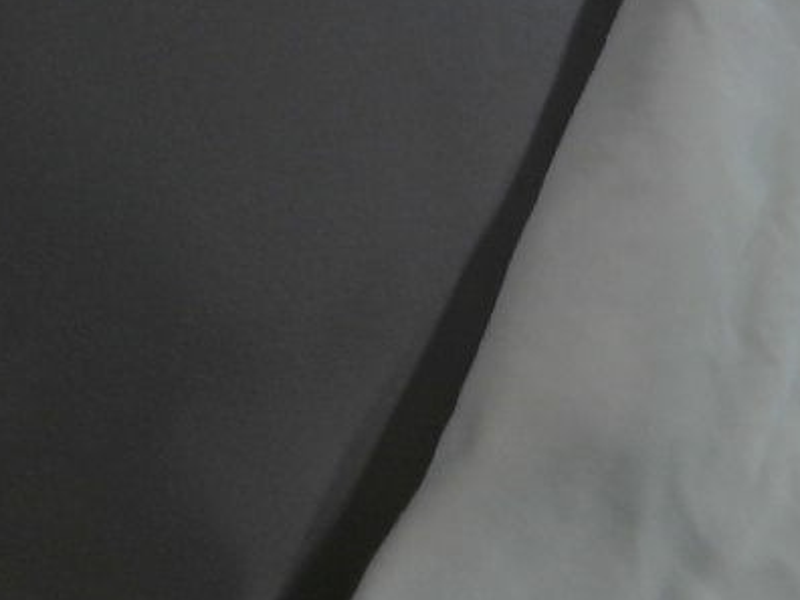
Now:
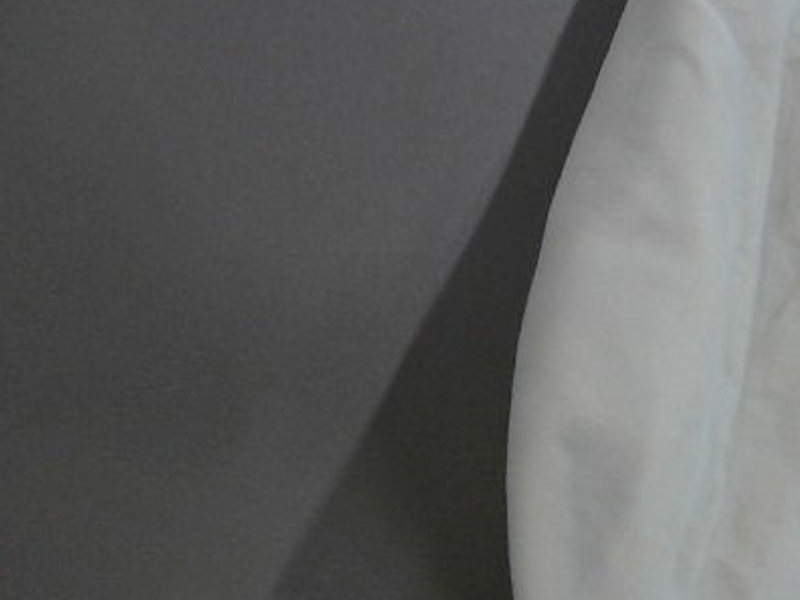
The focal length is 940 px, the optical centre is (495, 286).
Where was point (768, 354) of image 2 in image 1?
out of view
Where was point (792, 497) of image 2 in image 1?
out of view
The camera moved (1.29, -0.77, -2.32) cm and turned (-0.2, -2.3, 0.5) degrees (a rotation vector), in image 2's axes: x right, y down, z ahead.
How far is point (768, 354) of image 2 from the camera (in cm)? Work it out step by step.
In image 1: out of view, so can't triangulate
Estimated depth ≈ 21.4 cm
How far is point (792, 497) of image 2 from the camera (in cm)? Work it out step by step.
In image 1: out of view, so can't triangulate
Estimated depth ≈ 21.2 cm
